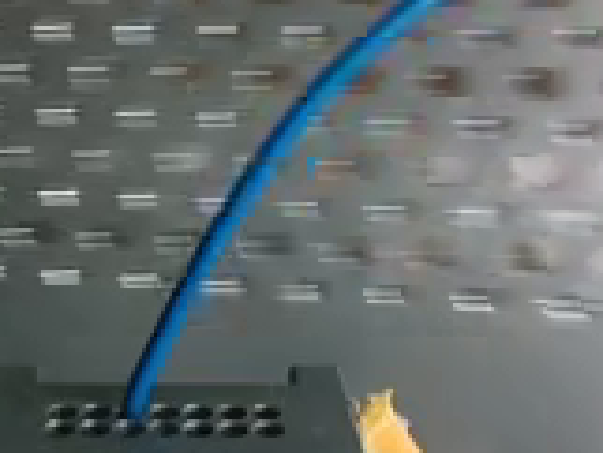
Tell me the distance from the camera to the surface at (473, 398). (Unit: centimetres) Answer: approx. 27.3 centimetres
Tell me the distance from the viewpoint to the surface at (207, 159). (Unit: centimetres) Answer: approx. 27.0 centimetres
I'd like to know the distance between the surface at (13, 39) and the surface at (473, 398). (Unit: centimetres) Answer: approx. 14.0 centimetres
